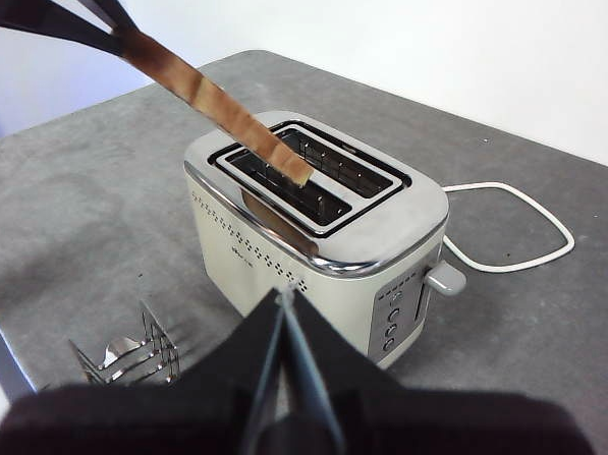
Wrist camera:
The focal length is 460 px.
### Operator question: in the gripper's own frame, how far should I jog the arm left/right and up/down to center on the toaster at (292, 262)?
Right 0.003 metres and down 0.092 metres.

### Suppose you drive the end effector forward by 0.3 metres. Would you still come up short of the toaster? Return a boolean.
False

